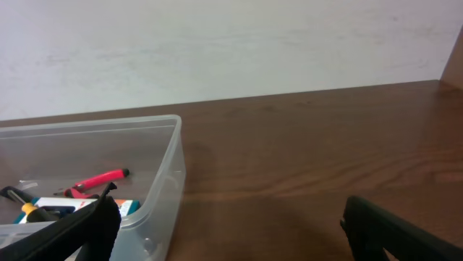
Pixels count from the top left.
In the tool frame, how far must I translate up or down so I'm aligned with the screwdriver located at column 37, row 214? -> Go 4.8 in down.
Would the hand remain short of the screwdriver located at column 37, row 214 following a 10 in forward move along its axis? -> No
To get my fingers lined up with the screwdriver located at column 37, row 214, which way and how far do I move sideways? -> Approximately 8.4 in left.
